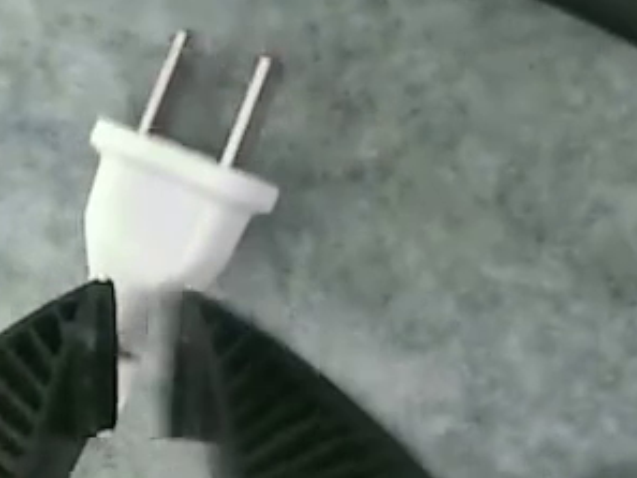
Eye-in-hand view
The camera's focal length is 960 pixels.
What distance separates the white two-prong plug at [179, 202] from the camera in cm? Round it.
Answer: 12 centimetres
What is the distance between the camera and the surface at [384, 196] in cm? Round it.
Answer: 13 centimetres
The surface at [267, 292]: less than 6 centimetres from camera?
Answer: No
